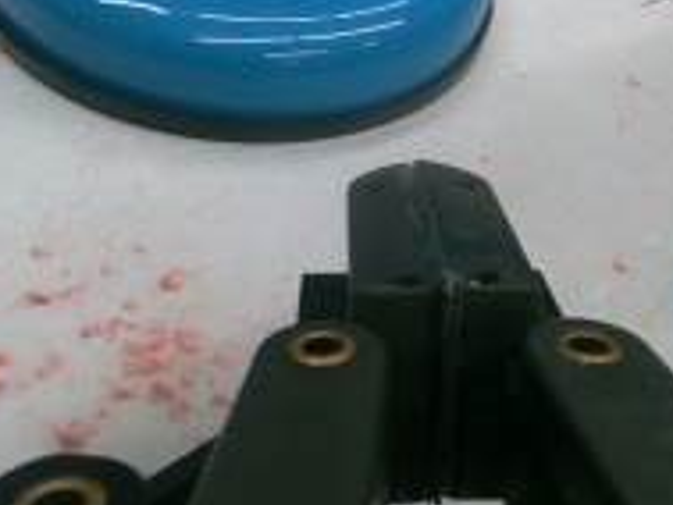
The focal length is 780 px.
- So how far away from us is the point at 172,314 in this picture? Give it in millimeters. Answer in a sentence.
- Seen from the camera, the point at 172,314 lies at a depth of 153 millimeters.
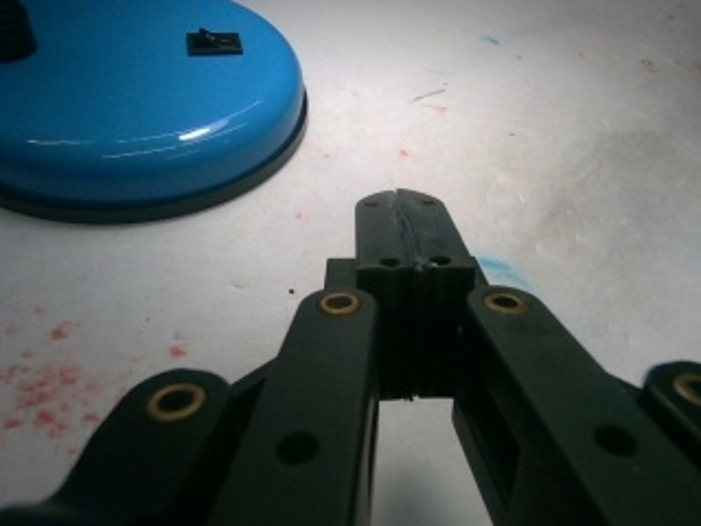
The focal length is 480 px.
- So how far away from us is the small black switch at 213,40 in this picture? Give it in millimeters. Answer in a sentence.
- Seen from the camera, the small black switch at 213,40 lies at a depth of 197 millimeters.
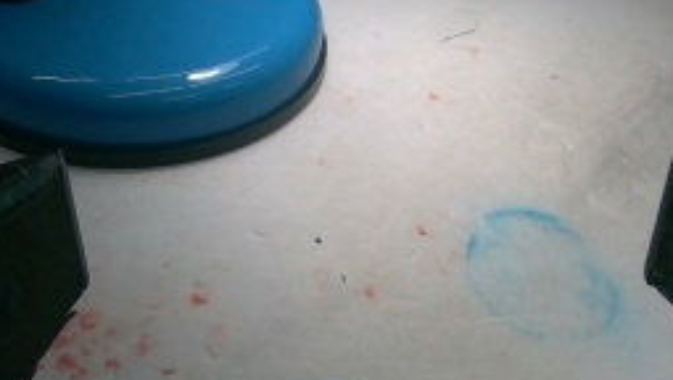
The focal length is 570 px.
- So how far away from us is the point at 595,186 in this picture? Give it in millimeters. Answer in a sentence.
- Seen from the camera, the point at 595,186 lies at a depth of 201 millimeters.
